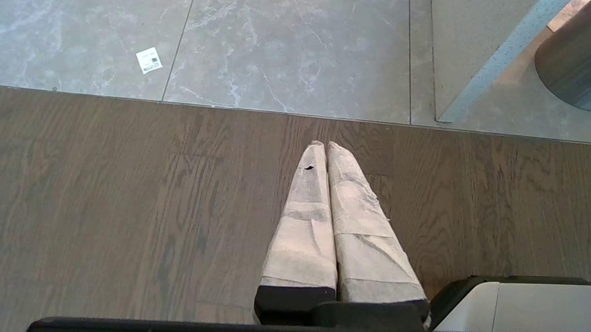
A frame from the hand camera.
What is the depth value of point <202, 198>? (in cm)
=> About 71.1 centimeters
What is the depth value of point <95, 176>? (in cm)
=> About 73.1 centimeters
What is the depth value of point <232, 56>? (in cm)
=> About 84.8 centimeters
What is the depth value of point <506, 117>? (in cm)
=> About 77.4 centimeters
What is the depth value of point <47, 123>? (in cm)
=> About 78.0 centimeters
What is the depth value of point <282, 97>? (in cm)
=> About 80.2 centimeters
